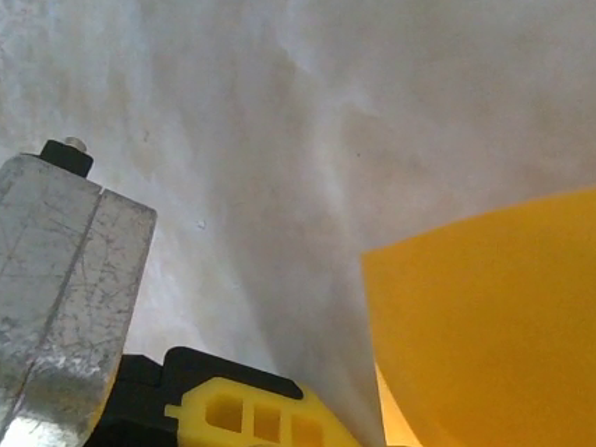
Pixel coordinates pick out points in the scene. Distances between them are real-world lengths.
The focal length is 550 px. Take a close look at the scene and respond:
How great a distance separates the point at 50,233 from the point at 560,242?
3.52 inches

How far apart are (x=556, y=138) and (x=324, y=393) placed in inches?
3.93

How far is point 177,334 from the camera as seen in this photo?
239 millimetres

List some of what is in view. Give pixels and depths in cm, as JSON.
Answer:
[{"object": "sheet", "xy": [579, 342], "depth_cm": 10.2}]

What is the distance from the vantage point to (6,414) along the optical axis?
0.07 m

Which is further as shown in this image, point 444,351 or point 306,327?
point 306,327

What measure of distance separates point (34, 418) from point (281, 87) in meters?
0.12

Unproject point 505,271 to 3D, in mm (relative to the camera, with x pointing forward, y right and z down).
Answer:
(114, 44, 10)

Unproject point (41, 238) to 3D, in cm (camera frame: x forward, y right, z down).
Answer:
(7.6, -3.4, 0.2)

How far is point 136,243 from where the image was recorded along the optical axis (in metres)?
0.08

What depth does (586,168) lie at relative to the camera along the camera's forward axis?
3.93 inches

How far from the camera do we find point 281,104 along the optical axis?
17.0 centimetres

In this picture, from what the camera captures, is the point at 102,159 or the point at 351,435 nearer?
the point at 351,435

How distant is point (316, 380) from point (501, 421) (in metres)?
0.07

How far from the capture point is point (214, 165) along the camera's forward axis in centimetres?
20.3

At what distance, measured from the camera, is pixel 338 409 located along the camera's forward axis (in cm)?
16.0

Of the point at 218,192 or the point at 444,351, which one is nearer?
the point at 444,351

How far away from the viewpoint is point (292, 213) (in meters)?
0.17
